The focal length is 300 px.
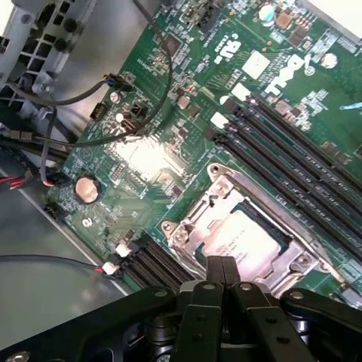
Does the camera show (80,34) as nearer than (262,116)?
No

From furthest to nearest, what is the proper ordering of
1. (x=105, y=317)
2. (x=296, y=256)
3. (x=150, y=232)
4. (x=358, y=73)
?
1. (x=150, y=232)
2. (x=296, y=256)
3. (x=358, y=73)
4. (x=105, y=317)

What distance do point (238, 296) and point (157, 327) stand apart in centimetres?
2.9

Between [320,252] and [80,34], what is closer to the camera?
[320,252]

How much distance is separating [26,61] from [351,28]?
0.217 meters

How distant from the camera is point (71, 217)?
0.250 meters

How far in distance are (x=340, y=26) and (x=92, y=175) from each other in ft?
0.629

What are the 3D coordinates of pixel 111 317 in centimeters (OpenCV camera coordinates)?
(-2.1, 4.1, 9.0)

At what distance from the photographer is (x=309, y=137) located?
0.175 meters

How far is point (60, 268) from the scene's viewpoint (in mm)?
217

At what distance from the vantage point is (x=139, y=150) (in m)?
0.217

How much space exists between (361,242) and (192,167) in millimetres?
116

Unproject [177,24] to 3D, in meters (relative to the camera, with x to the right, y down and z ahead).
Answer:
(-0.002, -0.101, 0.192)

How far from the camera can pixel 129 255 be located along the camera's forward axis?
0.216 meters

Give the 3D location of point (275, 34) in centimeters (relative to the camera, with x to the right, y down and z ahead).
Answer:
(5.6, -8.7, 17.3)

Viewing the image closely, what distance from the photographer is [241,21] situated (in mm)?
178

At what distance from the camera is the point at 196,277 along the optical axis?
0.217m

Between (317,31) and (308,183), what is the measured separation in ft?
0.288

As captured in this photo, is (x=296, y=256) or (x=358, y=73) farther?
(x=296, y=256)

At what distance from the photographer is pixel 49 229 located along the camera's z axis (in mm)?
240

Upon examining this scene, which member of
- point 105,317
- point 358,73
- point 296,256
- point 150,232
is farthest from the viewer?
point 150,232

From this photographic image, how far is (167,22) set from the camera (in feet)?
0.636

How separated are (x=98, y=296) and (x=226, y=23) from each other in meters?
0.205
